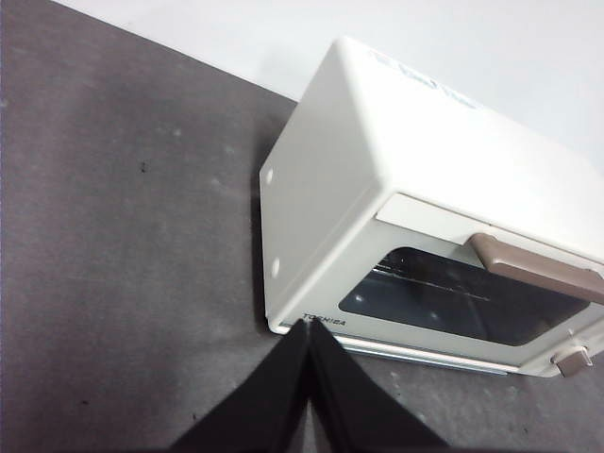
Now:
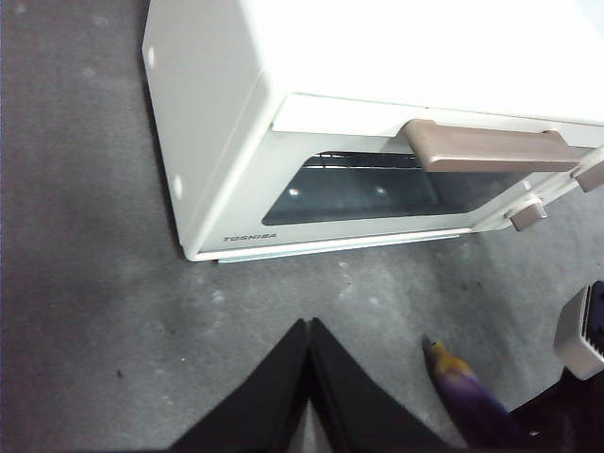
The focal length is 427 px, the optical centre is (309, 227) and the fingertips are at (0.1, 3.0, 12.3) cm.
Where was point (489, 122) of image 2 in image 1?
[539, 249]
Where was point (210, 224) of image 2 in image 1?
[300, 296]
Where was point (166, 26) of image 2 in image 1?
[290, 154]
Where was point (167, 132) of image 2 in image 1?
[270, 228]
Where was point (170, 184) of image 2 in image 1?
[265, 267]
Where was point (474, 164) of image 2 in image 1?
[527, 275]
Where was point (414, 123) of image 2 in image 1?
[479, 235]
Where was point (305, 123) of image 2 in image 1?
[399, 217]
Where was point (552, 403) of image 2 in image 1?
out of view
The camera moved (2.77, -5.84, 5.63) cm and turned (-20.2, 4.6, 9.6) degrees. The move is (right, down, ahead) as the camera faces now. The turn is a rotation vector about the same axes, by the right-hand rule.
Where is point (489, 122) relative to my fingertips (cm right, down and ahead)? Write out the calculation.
Same point in image 1: (539, 249)
Lens distortion: small
With the camera's turn undone = (539, 249) rotated by (20.2, -4.6, -9.6) degrees = (496, 59)
Parallax in y = 59 - 122 = -63 px
Pixels from centre = 59 - 227 = -168 px
Depth = (focal length · move down - pixels from centre · move ahead) / parallax = (427 · (-5.84) - (-168) · 5.63) / (-63) = (-2493.68 - (-945.84)) / (-63) = -1547.84 / (-63) = 24.6 cm
Right of the camera = (x - centre x) · depth / focal length = (489 - 309) · 24.6 / 427 = 10.4 cm
Down from the camera = (y - centre y) · depth / focal length = (122 - 227) · 24.6 / 427 = -6.0 cm
From the fingertips = (right, down, depth) - fingertips = (10.4, -6.0, 24.6) - (0.1, 3.0, 12.3) = (10.3, -9.0, 12.3) cm
Is that point where the fingertips would close? no
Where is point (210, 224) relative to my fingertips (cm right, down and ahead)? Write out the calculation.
Same point in image 1: (300, 296)
Lens distortion: small
With the camera's turn undone = (300, 296) rotated by (20.2, -4.6, -9.6) degrees = (264, 148)
Parallax in y = 148 - 224 = -76 px
Pixels from centre = 148 - 227 = -79 px
Depth = (focal length · move down - pixels from centre · move ahead) / parallax = (427 · (-5.84) - (-79) · 5.63) / (-76) = (-2493.68 - (-444.77)) / (-76) = -2048.91 / (-76) = 27.0 cm
Right of the camera = (x - centre x) · depth / focal length = (210 - 309) · 27.0 / 427 = -6.3 cm
Down from the camera = (y - centre y) · depth / focal length = (224 - 227) · 27.0 / 427 = -0.2 cm
From the fingertips = (right, down, depth) - fingertips = (-6.3, -0.2, 27.0) - (0.1, 3.0, 12.3) = (-6.4, -3.2, 14.7) cm
Is that point where the fingertips would close? no
